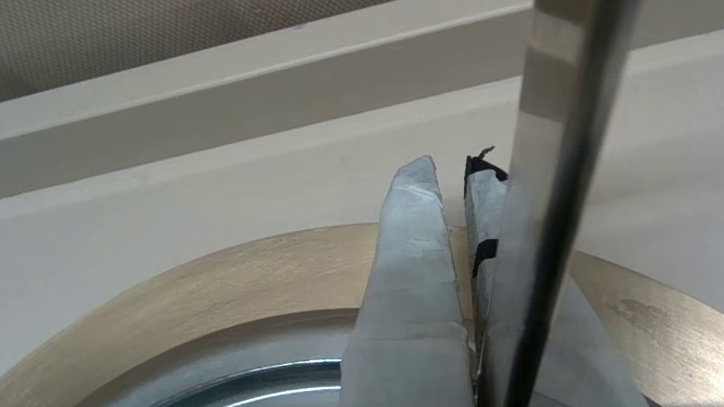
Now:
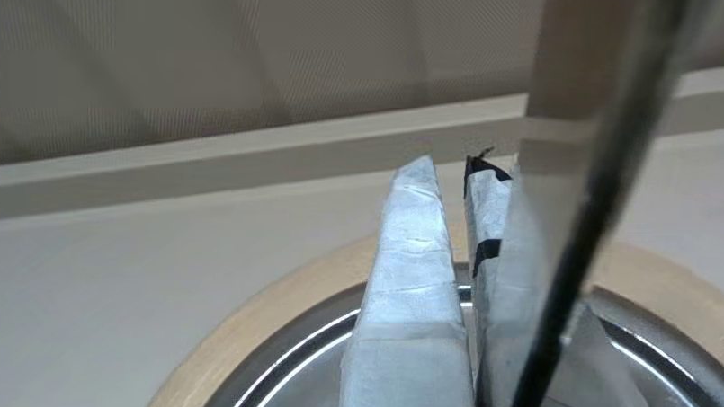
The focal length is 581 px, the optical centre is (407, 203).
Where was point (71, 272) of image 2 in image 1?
out of view
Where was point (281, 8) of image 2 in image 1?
out of view
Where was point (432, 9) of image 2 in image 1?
out of view
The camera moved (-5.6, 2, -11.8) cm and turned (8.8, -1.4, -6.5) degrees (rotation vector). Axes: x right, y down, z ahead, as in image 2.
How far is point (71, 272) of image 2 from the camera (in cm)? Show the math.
Same point in image 1: out of view, so can't triangulate
Depth ≈ 27.8 cm
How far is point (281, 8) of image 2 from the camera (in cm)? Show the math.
Same point in image 1: out of view, so can't triangulate
Depth ≈ 23.6 cm
